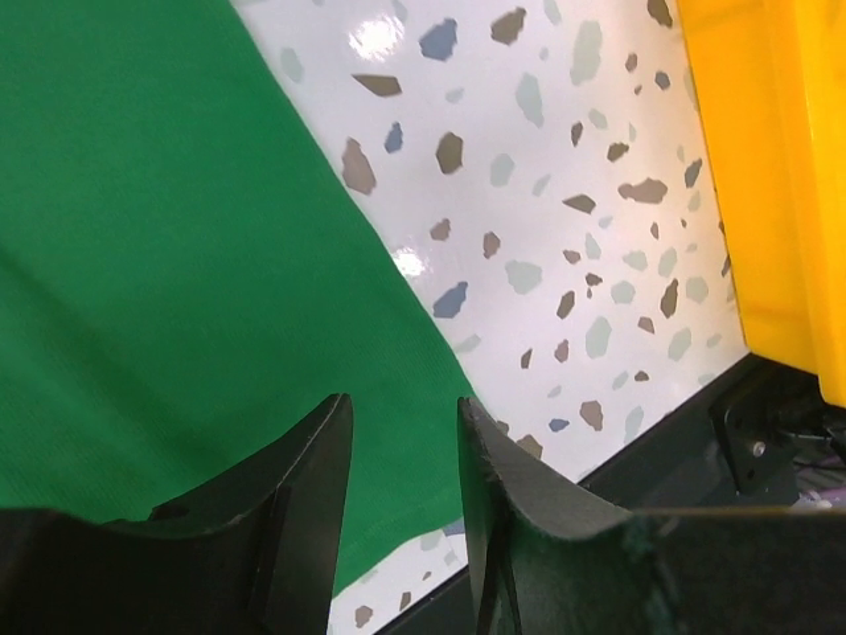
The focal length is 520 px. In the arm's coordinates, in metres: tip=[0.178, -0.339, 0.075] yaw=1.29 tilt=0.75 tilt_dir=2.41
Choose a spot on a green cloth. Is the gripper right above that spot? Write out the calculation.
Green cloth: at (159, 265)
Where the gripper would land: (349, 357)
Gap right in the picture ≈ -0.065 m
Gap up in the picture ≈ 0.038 m
Picture right, in the arm's axes = (cos(yaw), sin(yaw)) = (cos(1.29), sin(1.29)) = (0.277, 0.961)
Picture up, in the arm's axes = (-sin(yaw), cos(yaw)) = (-0.961, 0.277)
Move = gap right · picture right + gap up · picture up = -0.065 · (0.277, 0.961) + 0.038 · (-0.961, 0.277) = (-0.055, -0.052) m
New position = tip + move = (0.178, -0.339) + (-0.055, -0.052) = (0.123, -0.391) m
Length of the move = √((-0.055)² + (-0.052)²) = 0.076 m
Lined up (within 0.02 m)? 0.076 ≥ 0.02, so no
